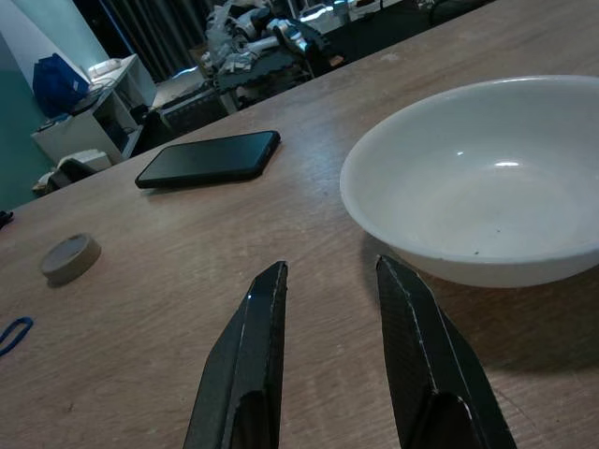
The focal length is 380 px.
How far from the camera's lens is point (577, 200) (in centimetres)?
20.0

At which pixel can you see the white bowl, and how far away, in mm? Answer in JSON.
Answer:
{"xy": [476, 187], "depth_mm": 231}

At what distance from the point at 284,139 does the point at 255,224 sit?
128mm

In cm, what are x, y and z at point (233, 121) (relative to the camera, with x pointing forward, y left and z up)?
(48.4, 9.2, 13.3)

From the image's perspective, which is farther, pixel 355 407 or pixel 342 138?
pixel 342 138

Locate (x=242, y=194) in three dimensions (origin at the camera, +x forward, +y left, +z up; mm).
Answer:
(338, 56, 29)

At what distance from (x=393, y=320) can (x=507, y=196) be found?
0.17 metres

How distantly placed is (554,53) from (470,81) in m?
0.07

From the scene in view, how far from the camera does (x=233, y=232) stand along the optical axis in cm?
30.1

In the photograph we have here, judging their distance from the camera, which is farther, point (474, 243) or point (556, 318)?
point (474, 243)

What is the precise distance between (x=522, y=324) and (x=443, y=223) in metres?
0.07

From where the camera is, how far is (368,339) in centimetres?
19.1

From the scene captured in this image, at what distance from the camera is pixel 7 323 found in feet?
1.02

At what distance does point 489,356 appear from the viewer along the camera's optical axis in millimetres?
164

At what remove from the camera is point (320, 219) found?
0.27 meters

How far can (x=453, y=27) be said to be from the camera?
0.46 metres

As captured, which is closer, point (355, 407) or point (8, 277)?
point (355, 407)

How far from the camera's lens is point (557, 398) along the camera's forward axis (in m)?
0.15
